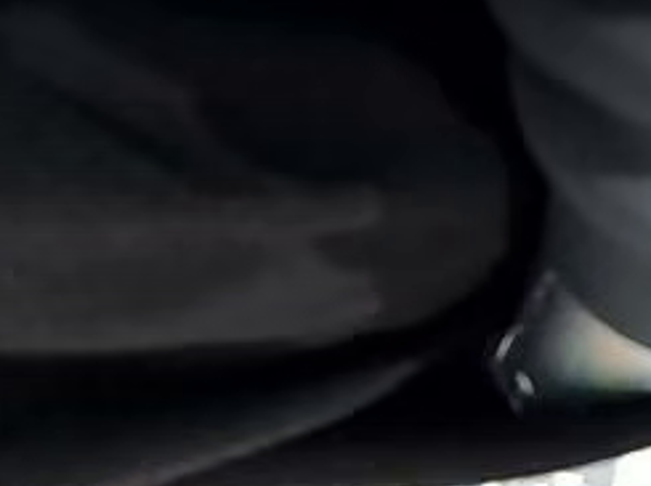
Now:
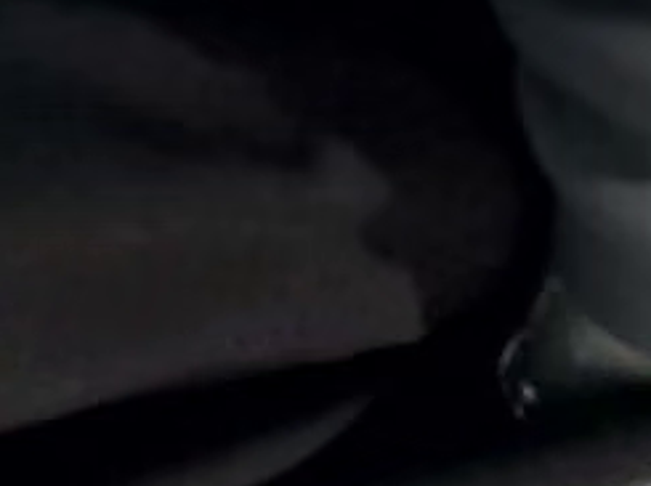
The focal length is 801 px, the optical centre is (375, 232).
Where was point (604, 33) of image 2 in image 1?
on the gripper
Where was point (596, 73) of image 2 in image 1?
on the gripper
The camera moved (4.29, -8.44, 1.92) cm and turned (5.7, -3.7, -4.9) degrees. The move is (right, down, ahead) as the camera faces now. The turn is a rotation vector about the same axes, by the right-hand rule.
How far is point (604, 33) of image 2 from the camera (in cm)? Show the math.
In image 1: it moves with the camera, so can't triangulate
Depth ≈ 7.8 cm
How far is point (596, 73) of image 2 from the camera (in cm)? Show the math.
In image 1: it moves with the camera, so can't triangulate
Depth ≈ 8.1 cm
